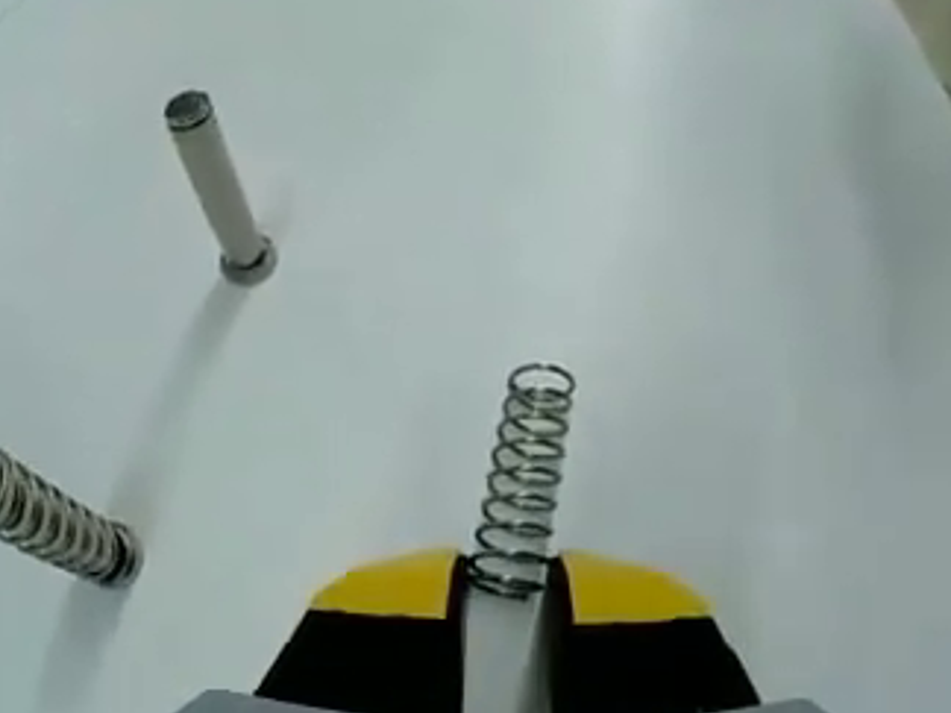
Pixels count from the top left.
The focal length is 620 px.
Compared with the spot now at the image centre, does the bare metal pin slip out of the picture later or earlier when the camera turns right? earlier
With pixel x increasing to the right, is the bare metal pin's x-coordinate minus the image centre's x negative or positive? negative
